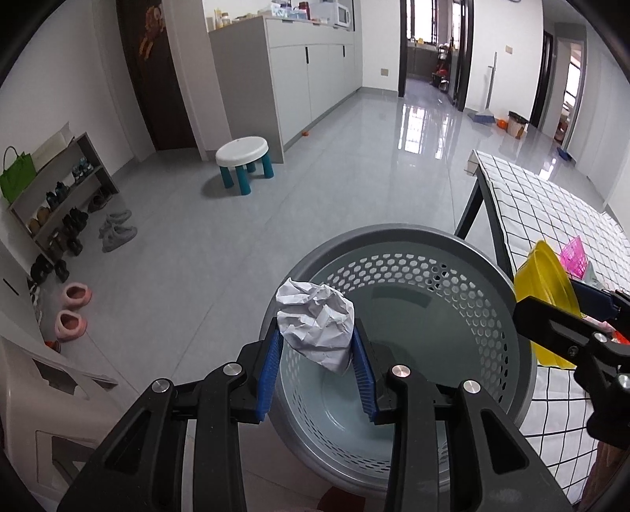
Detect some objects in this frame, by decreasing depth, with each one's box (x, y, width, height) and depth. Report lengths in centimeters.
1. gray slipper: [106, 209, 26, 15], 103.7 cm
2. white plastic stool: [216, 136, 58, 59], 95.4 cm
3. gray slipper: [103, 225, 34, 27], 92.8 cm
4. gray plastic laundry basket: [270, 224, 266, 273], 29.3 cm

